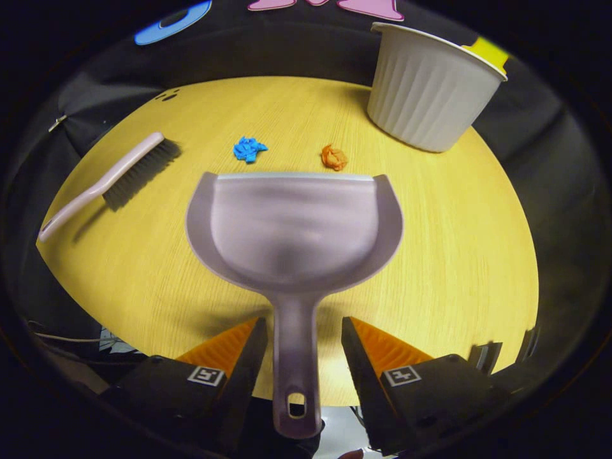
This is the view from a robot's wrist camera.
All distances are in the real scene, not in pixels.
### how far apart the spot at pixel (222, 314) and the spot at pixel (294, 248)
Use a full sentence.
In the real scene, the spot at pixel (222, 314) and the spot at pixel (294, 248) are separated by 97 millimetres, point to point.

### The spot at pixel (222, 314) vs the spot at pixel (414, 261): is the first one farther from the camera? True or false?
False

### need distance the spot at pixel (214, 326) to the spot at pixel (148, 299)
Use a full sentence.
The distance of the spot at pixel (214, 326) from the spot at pixel (148, 299) is about 84 millimetres.

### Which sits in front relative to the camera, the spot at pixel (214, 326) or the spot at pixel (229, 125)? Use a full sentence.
Checking the spot at pixel (214, 326) against the spot at pixel (229, 125), the one with less depth is the spot at pixel (214, 326).

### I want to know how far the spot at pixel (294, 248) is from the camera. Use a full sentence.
Seen from the camera, the spot at pixel (294, 248) lies at a depth of 188 millimetres.

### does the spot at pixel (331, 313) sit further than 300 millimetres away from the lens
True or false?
False

